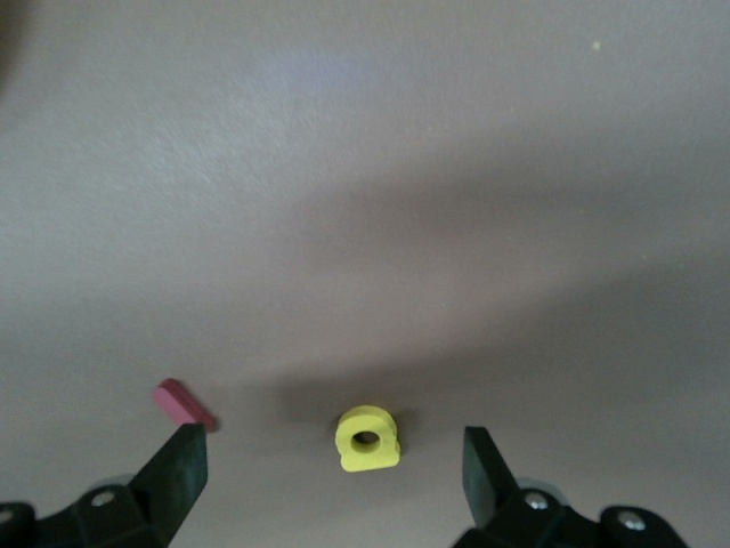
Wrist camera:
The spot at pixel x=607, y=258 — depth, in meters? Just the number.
0.160

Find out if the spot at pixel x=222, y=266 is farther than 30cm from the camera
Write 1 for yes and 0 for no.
0

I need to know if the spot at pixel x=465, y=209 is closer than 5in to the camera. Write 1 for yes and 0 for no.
0

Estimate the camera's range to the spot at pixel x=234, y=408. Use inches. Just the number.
7.2

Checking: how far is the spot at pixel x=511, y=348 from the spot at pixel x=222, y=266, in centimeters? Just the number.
11.6

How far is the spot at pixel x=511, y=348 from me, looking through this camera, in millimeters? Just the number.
170

